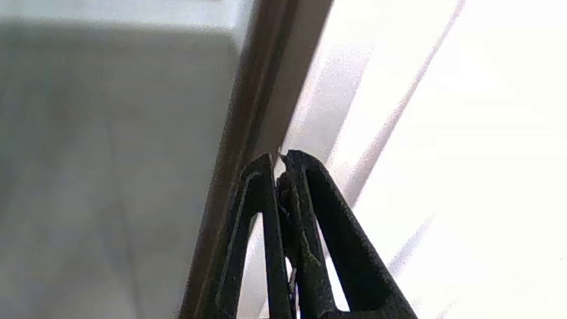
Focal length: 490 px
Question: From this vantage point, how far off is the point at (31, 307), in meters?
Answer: 1.182m

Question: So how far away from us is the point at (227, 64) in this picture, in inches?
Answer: 84.3in

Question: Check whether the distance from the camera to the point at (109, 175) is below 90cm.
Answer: no

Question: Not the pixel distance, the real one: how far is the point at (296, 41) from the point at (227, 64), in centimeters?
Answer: 162.4cm

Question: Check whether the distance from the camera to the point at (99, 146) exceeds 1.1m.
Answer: yes

